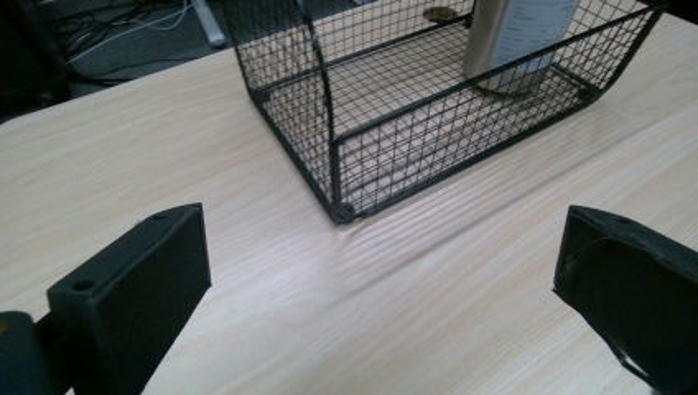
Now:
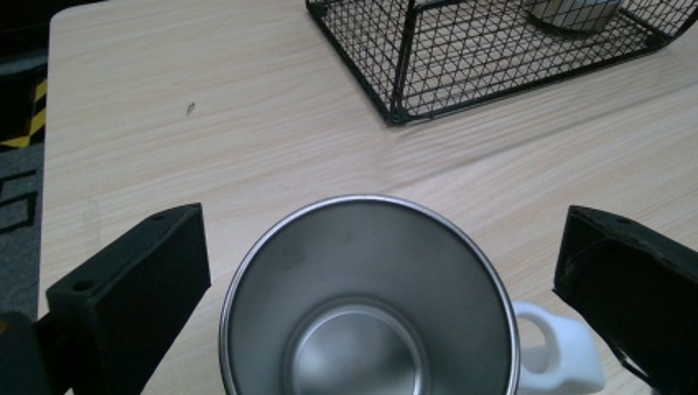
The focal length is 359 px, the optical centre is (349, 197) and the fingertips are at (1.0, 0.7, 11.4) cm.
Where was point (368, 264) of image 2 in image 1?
out of view
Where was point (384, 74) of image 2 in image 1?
[327, 166]
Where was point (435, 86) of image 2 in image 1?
[374, 177]
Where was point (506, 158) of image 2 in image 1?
[454, 247]
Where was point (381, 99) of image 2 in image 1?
[325, 196]
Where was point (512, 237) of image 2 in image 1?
[464, 341]
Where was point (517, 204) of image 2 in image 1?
[468, 300]
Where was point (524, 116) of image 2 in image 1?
[468, 195]
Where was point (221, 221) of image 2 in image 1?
[172, 361]
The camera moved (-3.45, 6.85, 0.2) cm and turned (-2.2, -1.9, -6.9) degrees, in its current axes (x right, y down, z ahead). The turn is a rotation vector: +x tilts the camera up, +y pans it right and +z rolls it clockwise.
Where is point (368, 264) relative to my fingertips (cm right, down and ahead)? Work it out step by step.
Match in image 1: out of view, so can't triangulate
Depth ≈ 13.1 cm
Right of the camera = (x - centre x) × depth / focal length = (368 - 349) × 13.1 / 359 = 0.7 cm
Down from the camera = (y - centre y) × depth / focal length = (264 - 197) × 13.1 / 359 = 2.4 cm
Offset = (right, down, depth) - fingertips = (0.7, 2.4, 13.1) - (1.0, 0.7, 11.4) = (-0.3, 1.7, 1.7) cm
Between the fingers? no
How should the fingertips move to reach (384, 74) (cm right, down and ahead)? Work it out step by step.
Match in image 1: (327, 166)
Lens distortion: small
With the camera's turn undone = (327, 166) rotated by (2.2, 1.9, 6.9) degrees = (344, 150)
Parallax in y = 150 - 74 = 76 px
Pixels from centre = 150 - 197 = -47 px
Depth = (focal length × move down - pixels from centre × move ahead) / parallax = (359 × 6.85 - (-47) × 0.2) / 76 = (2459.15 - (-9.4)) / 76 = 2468.55 / 76 = 32.5 cm
Right of the camera = (x - centre x) × depth / focal length = (384 - 349) × 32.5 / 359 = 3.2 cm
Down from the camera = (y - centre y) × depth / focal length = (74 - 197) × 32.5 / 359 = -11.1 cm
Offset = (right, down, depth) - fingertips = (3.2, -11.1, 32.5) - (1.0, 0.7, 11.4) = (2.2, -11.8, 21.1) cm
Between the fingers? no
